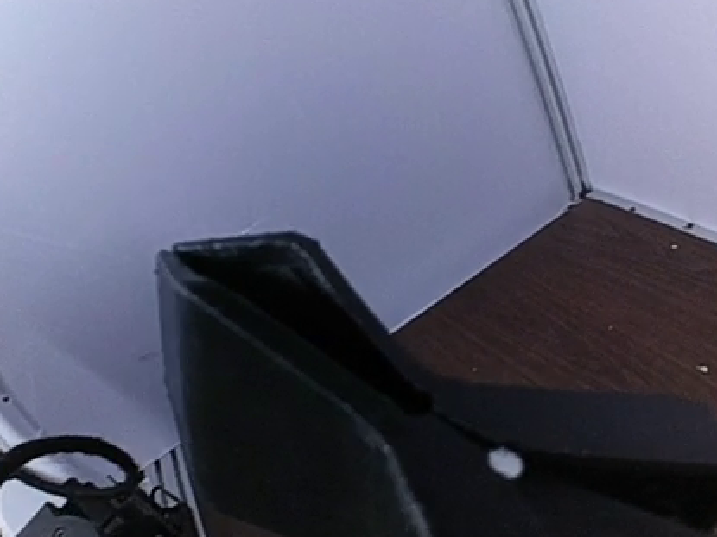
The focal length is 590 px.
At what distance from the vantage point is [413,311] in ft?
2.794

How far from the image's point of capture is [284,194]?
2.405ft

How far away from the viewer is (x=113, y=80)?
24.01 inches

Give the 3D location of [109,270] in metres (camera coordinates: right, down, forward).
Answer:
(-0.306, 0.001, 0.679)

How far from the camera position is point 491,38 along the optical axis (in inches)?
30.30

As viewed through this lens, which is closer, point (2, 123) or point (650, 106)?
point (2, 123)

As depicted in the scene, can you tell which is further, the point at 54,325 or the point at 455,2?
the point at 455,2

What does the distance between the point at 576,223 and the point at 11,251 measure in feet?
2.489

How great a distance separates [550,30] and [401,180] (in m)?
0.307

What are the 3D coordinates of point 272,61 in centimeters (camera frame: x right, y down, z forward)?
(-10.8, -24.7, 67.3)

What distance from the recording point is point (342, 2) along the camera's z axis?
0.678 metres

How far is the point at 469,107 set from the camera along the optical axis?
79.1 cm

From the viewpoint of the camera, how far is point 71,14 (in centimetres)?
56.5

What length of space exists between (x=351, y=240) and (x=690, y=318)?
0.440 metres

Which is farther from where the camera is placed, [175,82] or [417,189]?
[417,189]

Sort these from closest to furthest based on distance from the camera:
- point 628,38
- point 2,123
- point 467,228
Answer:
1. point 2,123
2. point 628,38
3. point 467,228

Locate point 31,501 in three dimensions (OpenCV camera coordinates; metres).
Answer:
(-0.190, 0.129, 0.283)

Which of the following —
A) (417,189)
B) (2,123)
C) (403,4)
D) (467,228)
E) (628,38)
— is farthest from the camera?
(467,228)

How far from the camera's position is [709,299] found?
57.0 centimetres

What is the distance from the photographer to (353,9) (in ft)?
2.252

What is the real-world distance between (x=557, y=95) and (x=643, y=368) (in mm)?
453

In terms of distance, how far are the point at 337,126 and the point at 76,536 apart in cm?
60.4

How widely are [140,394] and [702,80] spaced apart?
79.9 centimetres
